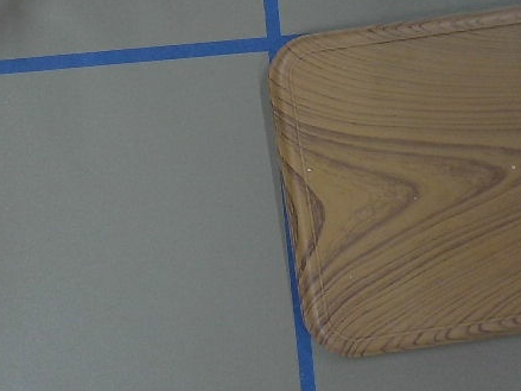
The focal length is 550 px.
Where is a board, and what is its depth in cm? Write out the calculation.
Location: (440, 189)
Endpoints: (428, 22), (471, 340)
Apparent size = √((471 - 428)² + (340 - 22)²) = 321 px
Physical size ≈ 21.1 cm
Depth = focal length × physical size / apparent size = 550 × 21.1 / 321 = 36.2 cm
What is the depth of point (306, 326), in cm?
36.4
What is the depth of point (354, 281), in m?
0.362
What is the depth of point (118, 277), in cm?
37.4
